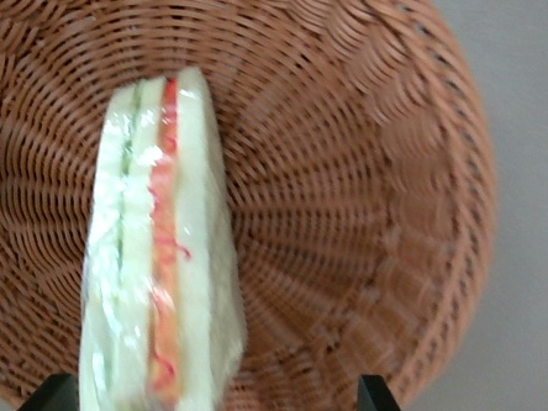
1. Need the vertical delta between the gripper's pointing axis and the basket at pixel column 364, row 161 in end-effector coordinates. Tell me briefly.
I'd say 7.2 cm up.
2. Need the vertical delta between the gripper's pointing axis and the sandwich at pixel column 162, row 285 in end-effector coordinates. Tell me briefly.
I'd say 2.8 cm up.
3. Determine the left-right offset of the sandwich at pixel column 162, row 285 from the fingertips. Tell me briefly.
Just about 2.3 cm to the left.
